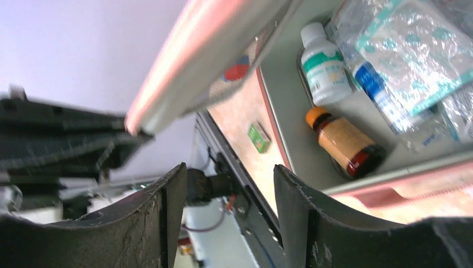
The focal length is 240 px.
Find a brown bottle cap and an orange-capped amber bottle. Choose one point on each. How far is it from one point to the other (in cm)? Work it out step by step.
Brown bottle cap: pixel (317, 111), depth ≈ 31.4 cm
Orange-capped amber bottle: pixel (353, 150), depth ≈ 26.6 cm
Gap across the image ≈ 5.4 cm
Depth gap = 31.4 − 26.6 = 4.8 cm
Total distance = √(gap across the image² + depth gap²) = √(5.4² + 4.8²) = 7.2 cm
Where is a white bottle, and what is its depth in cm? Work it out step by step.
Location: (322, 60)
Opposite edges: (303, 69), (341, 56)
Size in pixels = √((341 − 303)² + (69 − 56)²) = 40 px
Actual size ≈ 4.7 cm
Distance from the camera = focal length × actual size / size in pixels = 240 × 4.7 / 40 = 28.2 cm
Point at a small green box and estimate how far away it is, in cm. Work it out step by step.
Location: (258, 137)
Opposite edges: (250, 125), (267, 150)
Size in pixels = √((267 − 250)² + (150 − 125)²) = 30 px
Actual size ≈ 6.2 cm
Distance from the camera = focal length × actual size / size in pixels = 240 × 6.2 / 30 = 49.6 cm
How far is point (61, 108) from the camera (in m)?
0.203
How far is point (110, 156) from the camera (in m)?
0.228
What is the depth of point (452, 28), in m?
0.181
